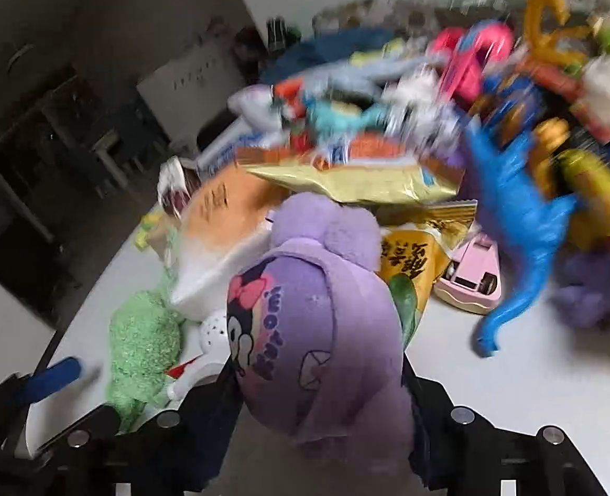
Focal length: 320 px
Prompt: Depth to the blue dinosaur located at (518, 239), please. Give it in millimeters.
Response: 125 mm.

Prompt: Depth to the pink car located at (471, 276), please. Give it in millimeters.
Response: 132 mm.

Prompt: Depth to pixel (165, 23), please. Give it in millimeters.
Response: 2841 mm.

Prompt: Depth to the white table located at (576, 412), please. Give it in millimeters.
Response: 81 mm.

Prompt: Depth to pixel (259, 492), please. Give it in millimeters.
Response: 113 mm.

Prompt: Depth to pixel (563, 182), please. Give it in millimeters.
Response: 124 mm.

